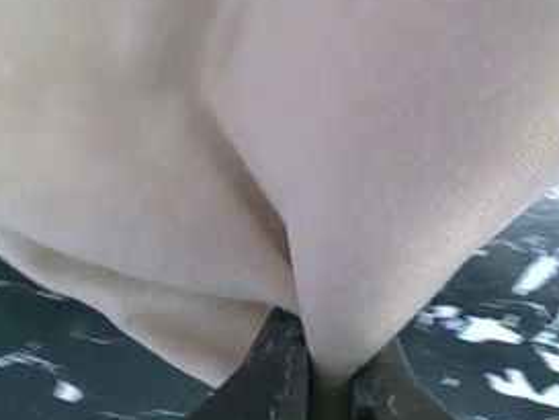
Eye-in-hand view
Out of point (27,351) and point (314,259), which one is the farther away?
Point (27,351).
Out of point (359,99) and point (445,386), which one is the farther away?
Point (445,386).
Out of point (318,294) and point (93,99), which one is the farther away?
Point (93,99).
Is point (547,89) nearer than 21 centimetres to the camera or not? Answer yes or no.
Yes.
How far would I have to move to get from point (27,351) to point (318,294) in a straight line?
11.5 centimetres.
